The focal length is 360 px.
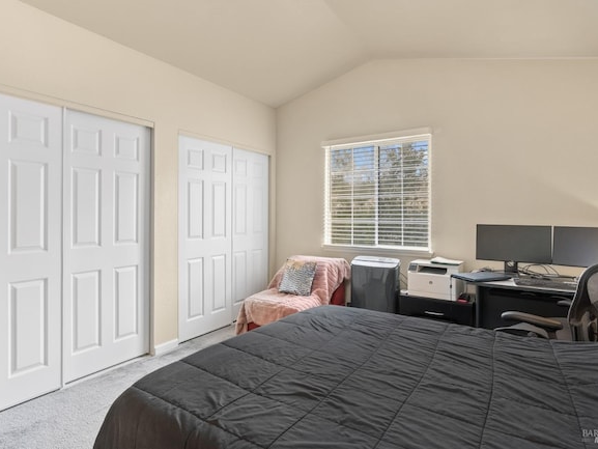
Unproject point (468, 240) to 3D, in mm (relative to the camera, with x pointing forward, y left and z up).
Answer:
(3644, -1672, -153)

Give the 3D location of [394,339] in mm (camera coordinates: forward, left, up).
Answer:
(1774, -459, -556)

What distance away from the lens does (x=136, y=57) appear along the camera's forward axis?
9.98 ft

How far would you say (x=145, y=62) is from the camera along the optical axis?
3.12 metres

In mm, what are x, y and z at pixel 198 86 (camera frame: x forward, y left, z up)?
(3647, 1019, 1395)

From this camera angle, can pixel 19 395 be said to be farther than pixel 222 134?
No

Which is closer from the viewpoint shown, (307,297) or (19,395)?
(19,395)

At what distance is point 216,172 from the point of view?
3917 millimetres

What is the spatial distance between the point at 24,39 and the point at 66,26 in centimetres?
33

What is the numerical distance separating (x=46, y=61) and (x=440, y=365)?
3.04m

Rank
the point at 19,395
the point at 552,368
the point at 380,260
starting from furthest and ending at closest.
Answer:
the point at 380,260
the point at 19,395
the point at 552,368

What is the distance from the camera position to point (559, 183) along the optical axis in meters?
3.25

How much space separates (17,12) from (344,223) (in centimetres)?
345

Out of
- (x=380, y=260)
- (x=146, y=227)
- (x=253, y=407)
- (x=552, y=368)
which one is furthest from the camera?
(x=380, y=260)

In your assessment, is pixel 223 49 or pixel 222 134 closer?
pixel 223 49

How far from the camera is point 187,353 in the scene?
3.34m

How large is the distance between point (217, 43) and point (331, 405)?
3.09 metres

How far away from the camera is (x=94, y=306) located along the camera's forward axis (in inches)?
112

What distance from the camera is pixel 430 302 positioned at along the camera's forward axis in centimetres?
343

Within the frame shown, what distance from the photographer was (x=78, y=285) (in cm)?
273

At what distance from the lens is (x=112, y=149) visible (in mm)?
2936

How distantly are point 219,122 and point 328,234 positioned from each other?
1.83m

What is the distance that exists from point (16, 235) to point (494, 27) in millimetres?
3764
